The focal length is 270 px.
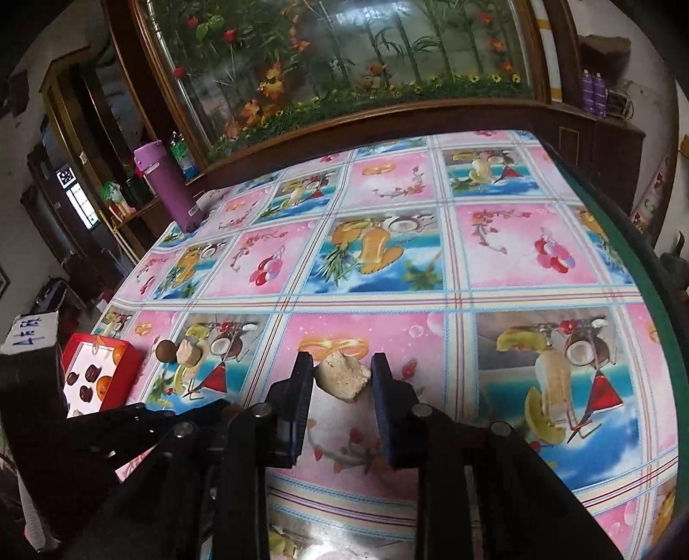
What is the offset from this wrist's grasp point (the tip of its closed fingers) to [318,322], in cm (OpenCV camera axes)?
(-1.9, -1.3, 7.6)

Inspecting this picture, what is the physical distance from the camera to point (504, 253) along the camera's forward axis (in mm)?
195

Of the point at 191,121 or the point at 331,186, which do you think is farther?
the point at 191,121

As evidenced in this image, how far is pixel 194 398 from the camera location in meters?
0.186

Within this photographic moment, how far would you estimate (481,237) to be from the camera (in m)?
0.216

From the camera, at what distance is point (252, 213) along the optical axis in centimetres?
41.9

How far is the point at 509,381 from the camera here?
0.128 metres

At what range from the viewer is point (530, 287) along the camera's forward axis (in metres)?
0.164

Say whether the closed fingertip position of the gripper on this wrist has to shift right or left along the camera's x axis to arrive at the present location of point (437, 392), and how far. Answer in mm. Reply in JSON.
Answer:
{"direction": "right", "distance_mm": 55}

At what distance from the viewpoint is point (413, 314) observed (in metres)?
0.184

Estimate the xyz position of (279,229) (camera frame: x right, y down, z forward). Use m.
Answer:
(-0.081, -0.081, 0.334)

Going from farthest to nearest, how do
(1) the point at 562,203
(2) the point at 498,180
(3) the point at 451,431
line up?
1. (2) the point at 498,180
2. (1) the point at 562,203
3. (3) the point at 451,431

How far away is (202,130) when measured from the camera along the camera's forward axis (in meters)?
1.124

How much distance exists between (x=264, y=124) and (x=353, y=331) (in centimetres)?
126.8

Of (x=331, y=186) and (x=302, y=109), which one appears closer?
(x=331, y=186)

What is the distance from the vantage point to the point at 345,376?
0.370 feet

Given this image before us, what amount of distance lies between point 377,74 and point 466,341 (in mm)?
1188

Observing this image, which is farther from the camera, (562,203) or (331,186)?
(331,186)

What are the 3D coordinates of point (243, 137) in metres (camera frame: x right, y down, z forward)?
(-0.494, -0.777, 1.117)

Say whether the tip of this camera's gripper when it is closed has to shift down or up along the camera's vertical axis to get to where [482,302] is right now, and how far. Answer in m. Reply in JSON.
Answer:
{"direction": "up", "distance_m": 0.028}

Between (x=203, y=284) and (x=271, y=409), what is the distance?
27.8cm

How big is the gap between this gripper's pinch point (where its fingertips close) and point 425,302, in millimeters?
88

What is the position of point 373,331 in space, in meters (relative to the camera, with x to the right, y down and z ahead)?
(0.023, 0.028, 0.184)

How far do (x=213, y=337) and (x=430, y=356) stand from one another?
192 mm

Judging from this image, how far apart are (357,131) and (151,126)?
120.0 cm

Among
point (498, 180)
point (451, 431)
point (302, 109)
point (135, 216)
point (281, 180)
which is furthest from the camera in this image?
point (135, 216)

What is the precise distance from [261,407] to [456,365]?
120 mm
